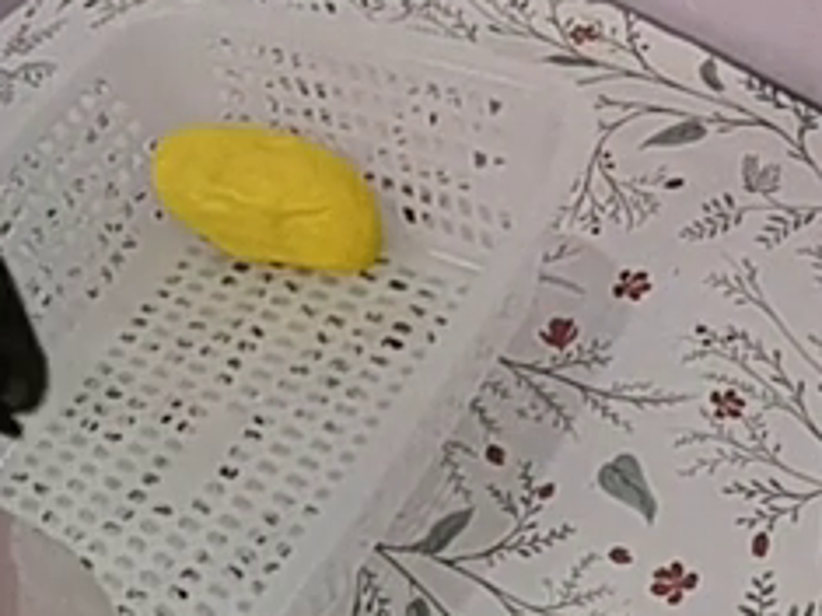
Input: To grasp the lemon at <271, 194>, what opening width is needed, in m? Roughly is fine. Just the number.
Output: 0.06
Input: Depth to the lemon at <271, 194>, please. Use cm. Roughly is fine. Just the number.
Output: 52
